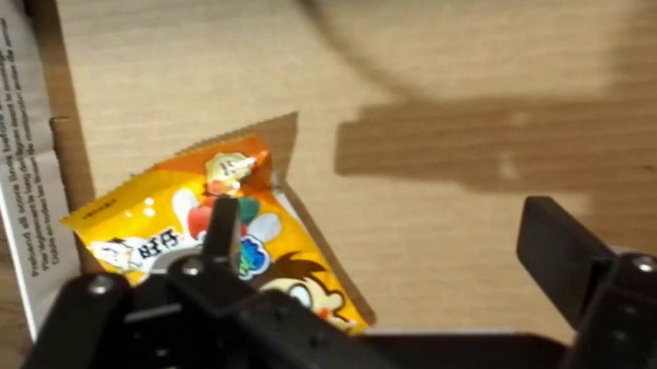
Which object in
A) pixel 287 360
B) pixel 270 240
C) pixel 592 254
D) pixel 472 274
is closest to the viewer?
pixel 287 360

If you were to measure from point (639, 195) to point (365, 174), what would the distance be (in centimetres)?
10.3

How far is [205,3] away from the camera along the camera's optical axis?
0.659ft

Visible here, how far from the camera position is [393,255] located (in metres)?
0.222

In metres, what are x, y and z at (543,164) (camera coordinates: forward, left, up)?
(0.208, -0.083, 0.008)

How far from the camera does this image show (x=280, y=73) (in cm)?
20.6

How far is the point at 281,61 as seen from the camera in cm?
20.5

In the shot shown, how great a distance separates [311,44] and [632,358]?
153 mm

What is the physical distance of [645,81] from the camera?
0.197 metres

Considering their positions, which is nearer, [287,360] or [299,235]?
[287,360]

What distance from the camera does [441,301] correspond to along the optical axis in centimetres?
22.6

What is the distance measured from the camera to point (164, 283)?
0.375 feet

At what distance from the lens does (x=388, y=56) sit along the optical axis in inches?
7.92

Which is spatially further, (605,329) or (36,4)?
(36,4)

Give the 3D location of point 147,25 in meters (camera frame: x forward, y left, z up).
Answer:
(0.205, 0.074, 0.065)

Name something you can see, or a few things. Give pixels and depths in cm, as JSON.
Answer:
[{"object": "packet", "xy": [274, 240], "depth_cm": 20.2}]

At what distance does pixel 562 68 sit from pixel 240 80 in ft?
0.402
